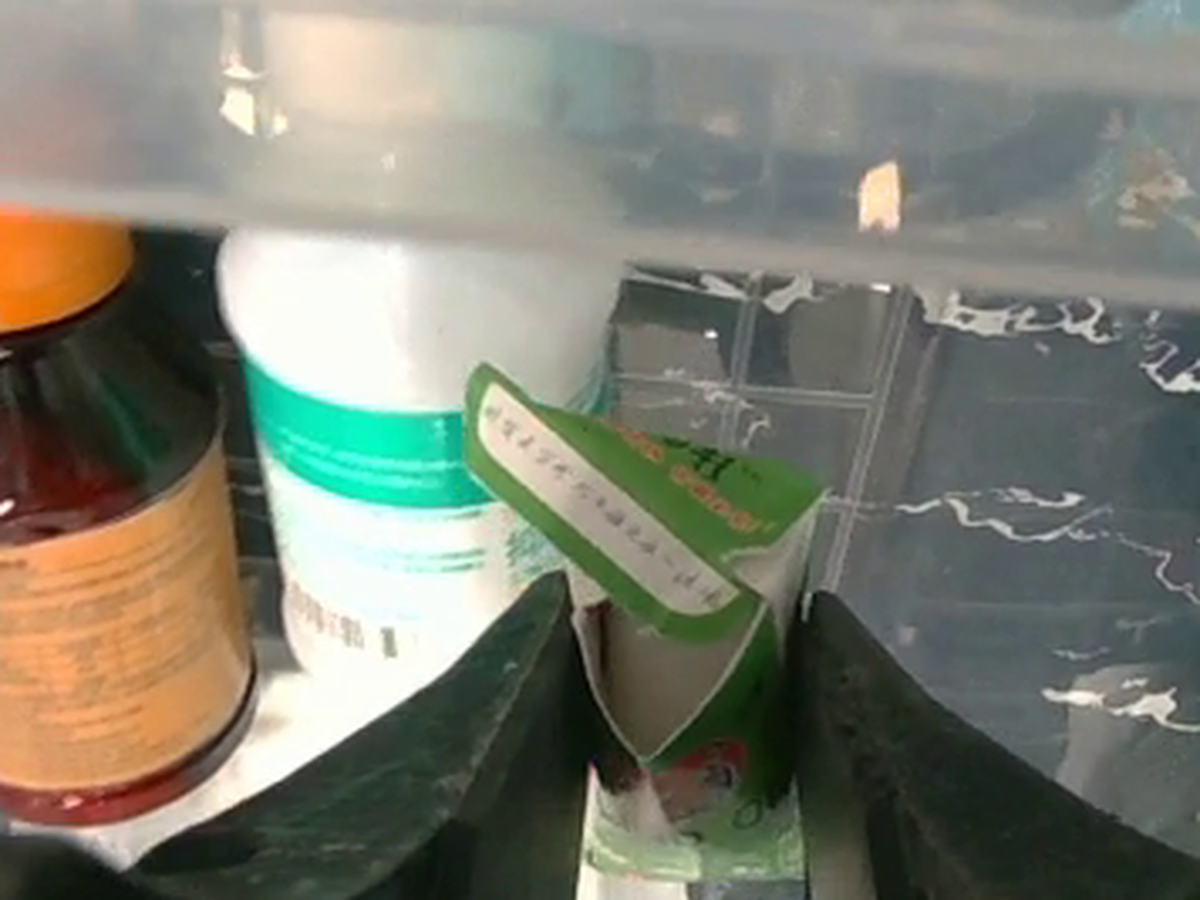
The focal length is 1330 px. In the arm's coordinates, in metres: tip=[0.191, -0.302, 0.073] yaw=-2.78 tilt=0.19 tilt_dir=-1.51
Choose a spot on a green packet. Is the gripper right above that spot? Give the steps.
Green packet: at (682, 541)
Where the gripper would land: (690, 608)
Error right in the picture: about -0.001 m
Error up in the picture: about 0.025 m
Picture right, in the arm's axes = (cos(yaw), sin(yaw)) = (cos(-2.78), sin(-2.78)) = (-0.935, -0.354)
Picture up, in the arm's axes = (-sin(yaw), cos(yaw)) = (0.354, -0.935)
Move = error right * picture right + error up * picture up = -0.001 * (-0.935, -0.354) + 0.025 * (0.354, -0.935) = (0.010, -0.023) m
Target = tip + move = (0.191, -0.302) + (0.010, -0.023) = (0.201, -0.325) m
Distance to move = sqrt(0.010^2 + (-0.023)^2) = 0.025 m
Lined up (within 0.02 m)? 0.025 >= 0.02, so no
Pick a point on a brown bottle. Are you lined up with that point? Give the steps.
Brown bottle: at (25, 416)
Where the gripper would land: (690, 608)
Error right in the picture: about -0.075 m
Error up in the picture: about 0.016 m
Picture right, in the arm's axes = (cos(yaw), sin(yaw)) = (cos(-2.78), sin(-2.78)) = (-0.935, -0.354)
Picture up, in the arm's axes = (-sin(yaw), cos(yaw)) = (0.354, -0.935)
Move = error right * picture right + error up * picture up = -0.075 * (-0.935, -0.354) + 0.016 * (0.354, -0.935) = (0.076, 0.012) m
Target = tip + move = (0.191, -0.302) + (0.076, 0.012) = (0.267, -0.290) m
Distance to move = sqrt(0.076^2 + 0.012^2) = 0.077 m
Lined up (within 0.02 m)? 0.077 >= 0.02, so no
